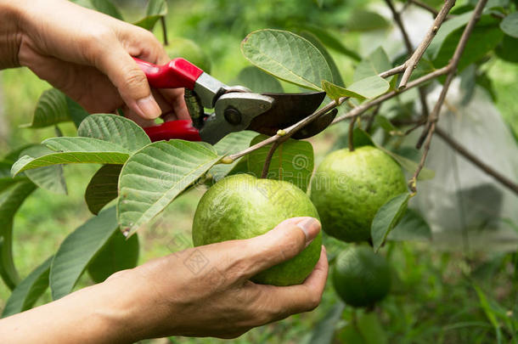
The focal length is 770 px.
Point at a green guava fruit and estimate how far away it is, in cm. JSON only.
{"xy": [256, 218], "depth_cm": 51.3}
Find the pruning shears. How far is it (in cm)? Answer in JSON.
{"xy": [228, 105], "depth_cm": 57.0}
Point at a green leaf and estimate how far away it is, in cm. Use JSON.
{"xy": [74, 154], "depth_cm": 47.6}
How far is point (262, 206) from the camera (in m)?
0.51
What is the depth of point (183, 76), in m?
0.59
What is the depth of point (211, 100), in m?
0.59
